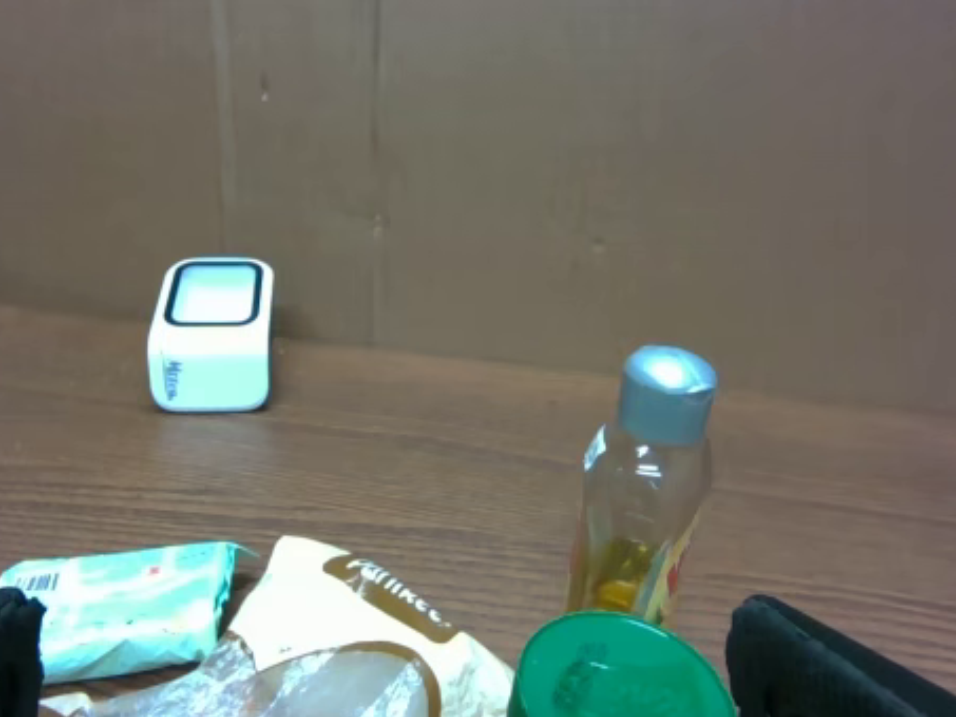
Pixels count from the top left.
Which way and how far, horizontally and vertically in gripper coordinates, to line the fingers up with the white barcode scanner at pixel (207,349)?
left 14.5 centimetres, then down 12.0 centimetres
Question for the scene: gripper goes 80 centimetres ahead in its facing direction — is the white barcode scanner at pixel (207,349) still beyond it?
no
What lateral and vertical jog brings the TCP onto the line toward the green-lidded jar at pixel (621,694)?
right 6.6 centimetres, then down 10.2 centimetres
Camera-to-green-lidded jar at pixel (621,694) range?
20.6 centimetres
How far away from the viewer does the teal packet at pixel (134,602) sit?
31.2 centimetres
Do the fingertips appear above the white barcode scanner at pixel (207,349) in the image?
no
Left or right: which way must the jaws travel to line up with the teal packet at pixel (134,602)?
left
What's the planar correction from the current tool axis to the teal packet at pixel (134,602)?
left 12.3 centimetres, then down 15.2 centimetres
